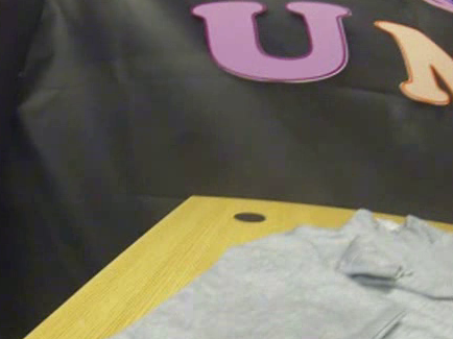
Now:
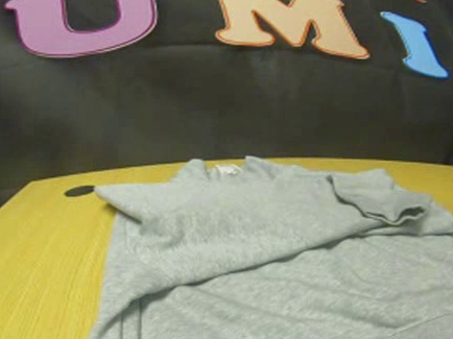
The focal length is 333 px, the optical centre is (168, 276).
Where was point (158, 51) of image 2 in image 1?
[340, 91]
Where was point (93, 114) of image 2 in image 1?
[271, 142]
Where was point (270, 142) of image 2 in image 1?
[425, 201]
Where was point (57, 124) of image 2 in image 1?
[235, 145]
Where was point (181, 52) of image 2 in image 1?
[362, 97]
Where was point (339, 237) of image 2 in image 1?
out of view
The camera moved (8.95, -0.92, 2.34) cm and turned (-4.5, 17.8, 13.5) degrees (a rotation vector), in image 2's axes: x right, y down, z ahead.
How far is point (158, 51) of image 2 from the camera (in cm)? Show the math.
Same point in image 1: (340, 91)
Lens distortion: too large to triangulate
Depth: about 51.2 cm
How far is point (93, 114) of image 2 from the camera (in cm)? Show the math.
Same point in image 1: (271, 142)
Lens distortion: too large to triangulate
Depth: about 59.0 cm
